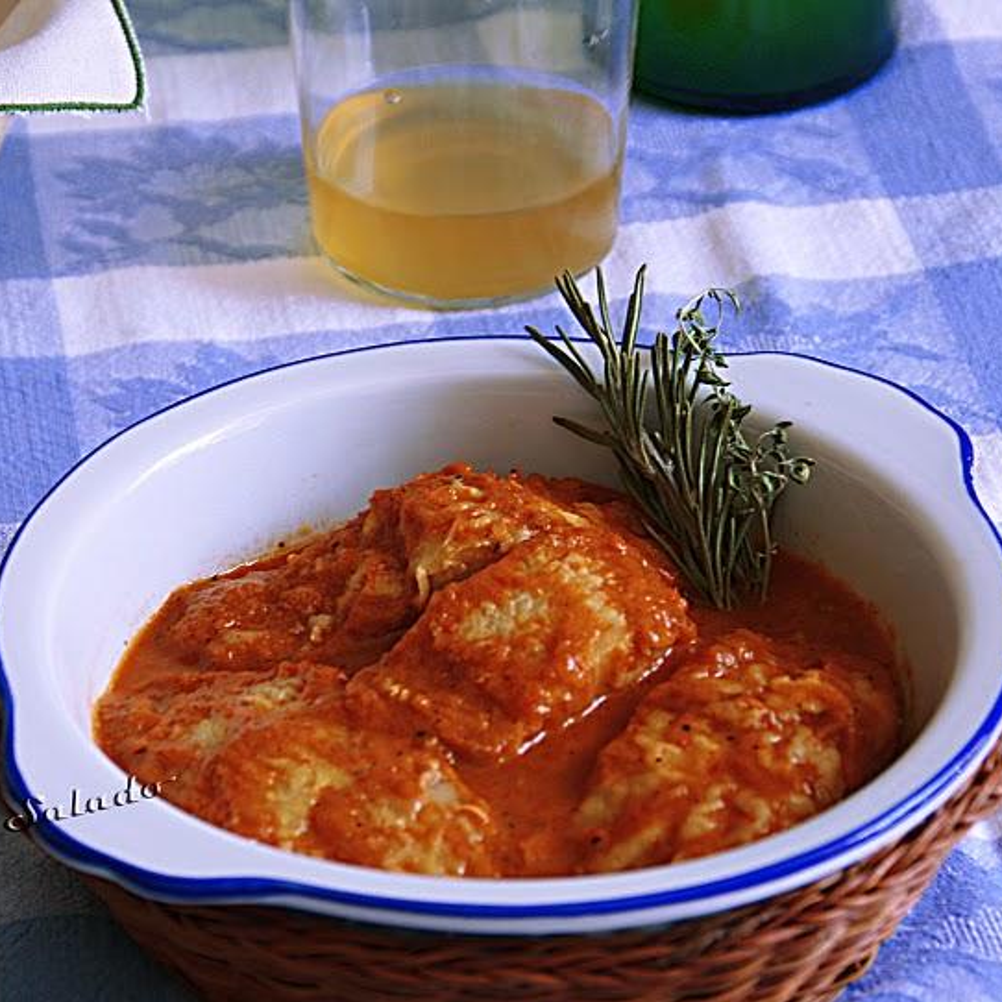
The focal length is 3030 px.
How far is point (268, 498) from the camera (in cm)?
60.6
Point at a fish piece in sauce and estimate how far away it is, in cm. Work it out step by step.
Pixel: (529, 644)
Edges: (359, 714), (673, 581)
Size in the image = sqrt((673 - 359)^2 + (714 - 581)^2) = 341 px
True size ≈ 6.0 cm
Depth = focal length * true size / size in the image = 3030 * 6.0 / 341 = 53.3 cm
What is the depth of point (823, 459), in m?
0.570
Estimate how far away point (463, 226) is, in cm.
72.1
